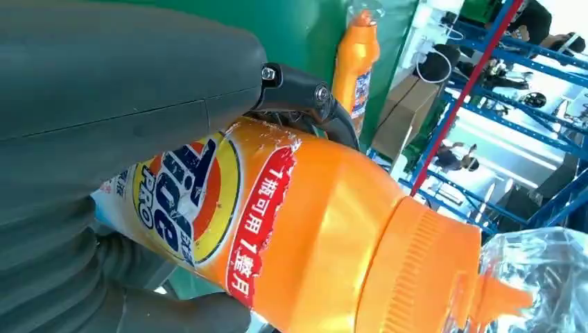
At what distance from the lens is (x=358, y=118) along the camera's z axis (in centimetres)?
61.0

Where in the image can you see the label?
(207,207)

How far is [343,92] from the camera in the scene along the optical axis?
543mm
